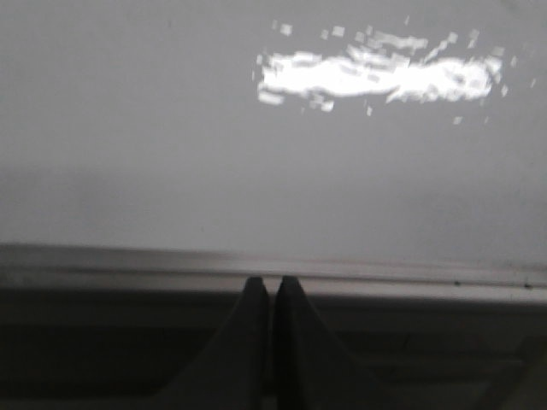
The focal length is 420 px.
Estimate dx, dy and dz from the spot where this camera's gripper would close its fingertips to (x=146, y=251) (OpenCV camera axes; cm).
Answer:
(-5.2, -0.7, 5.9)

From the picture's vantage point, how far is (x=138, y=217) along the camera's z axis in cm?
18.2

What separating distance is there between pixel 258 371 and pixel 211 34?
0.545 ft

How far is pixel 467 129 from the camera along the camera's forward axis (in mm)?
203

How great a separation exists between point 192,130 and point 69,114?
0.175ft

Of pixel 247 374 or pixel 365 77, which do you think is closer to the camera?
pixel 247 374

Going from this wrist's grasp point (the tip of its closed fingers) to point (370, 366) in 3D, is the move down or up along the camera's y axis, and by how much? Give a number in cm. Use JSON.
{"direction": "down", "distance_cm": 4.5}

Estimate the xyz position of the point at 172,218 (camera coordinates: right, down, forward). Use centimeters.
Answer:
(-4.4, 1.3, 18.3)

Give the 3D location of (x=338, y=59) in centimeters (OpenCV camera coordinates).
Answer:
(3.1, -6.2, 20.4)

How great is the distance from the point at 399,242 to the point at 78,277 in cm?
13.5

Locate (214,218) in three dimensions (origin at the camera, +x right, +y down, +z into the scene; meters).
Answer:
(-0.026, 0.013, 0.185)

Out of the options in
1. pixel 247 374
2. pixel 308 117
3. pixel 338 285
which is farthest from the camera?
pixel 308 117

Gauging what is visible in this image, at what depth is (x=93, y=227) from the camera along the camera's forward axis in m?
0.179

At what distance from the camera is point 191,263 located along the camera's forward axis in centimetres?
17.3

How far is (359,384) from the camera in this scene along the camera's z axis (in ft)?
0.224

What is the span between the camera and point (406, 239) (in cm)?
19.1

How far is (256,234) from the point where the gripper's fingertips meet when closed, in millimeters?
70

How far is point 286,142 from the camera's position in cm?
19.4

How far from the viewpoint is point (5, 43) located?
0.189m

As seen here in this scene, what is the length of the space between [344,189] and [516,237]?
0.270ft

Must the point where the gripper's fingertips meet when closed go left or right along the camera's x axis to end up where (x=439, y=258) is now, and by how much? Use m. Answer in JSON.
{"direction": "right", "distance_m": 0.075}

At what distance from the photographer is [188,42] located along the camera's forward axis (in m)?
0.197

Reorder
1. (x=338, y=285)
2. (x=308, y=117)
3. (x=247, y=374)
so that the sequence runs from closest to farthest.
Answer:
(x=247, y=374), (x=338, y=285), (x=308, y=117)

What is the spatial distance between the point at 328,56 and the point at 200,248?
0.356ft

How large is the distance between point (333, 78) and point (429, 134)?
0.053 meters

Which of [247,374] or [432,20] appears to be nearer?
[247,374]
